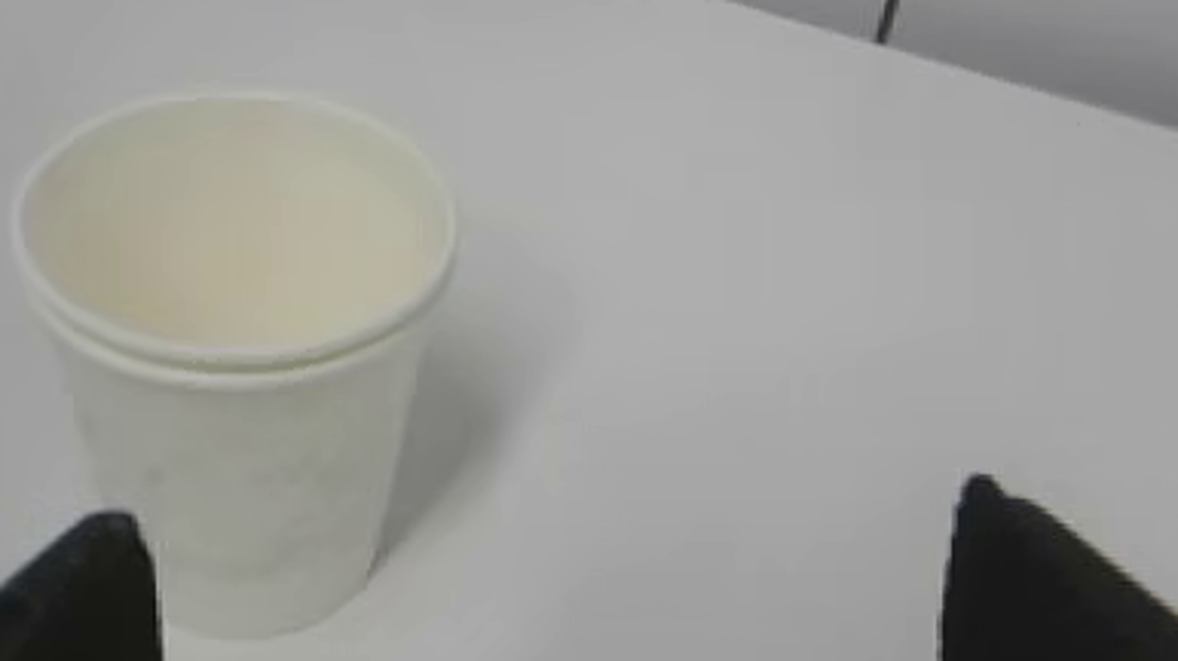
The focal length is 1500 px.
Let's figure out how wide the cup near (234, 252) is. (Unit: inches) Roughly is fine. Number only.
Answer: 3
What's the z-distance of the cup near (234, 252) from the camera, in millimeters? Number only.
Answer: 288
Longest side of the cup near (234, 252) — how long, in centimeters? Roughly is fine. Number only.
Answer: 10
